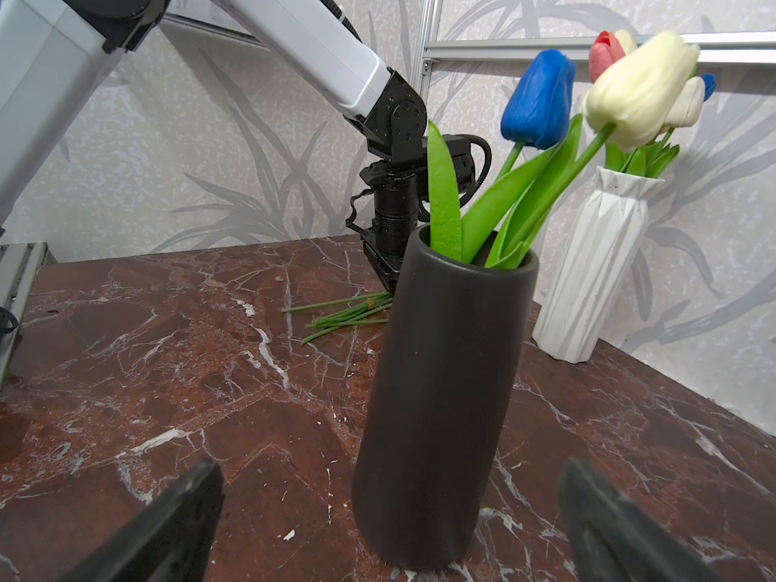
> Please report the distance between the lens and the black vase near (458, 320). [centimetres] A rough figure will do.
I'd estimate 17 centimetres.
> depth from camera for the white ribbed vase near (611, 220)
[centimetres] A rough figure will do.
41 centimetres or so.
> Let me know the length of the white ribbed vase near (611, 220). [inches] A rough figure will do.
About 9 inches.
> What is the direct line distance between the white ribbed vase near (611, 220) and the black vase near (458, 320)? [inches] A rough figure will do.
It's about 14 inches.
